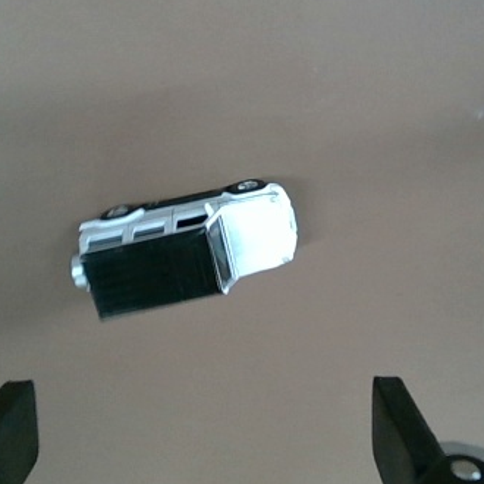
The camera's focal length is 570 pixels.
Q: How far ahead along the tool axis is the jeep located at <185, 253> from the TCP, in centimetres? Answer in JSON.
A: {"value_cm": 15.0}
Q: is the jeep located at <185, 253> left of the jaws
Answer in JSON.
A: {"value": true}
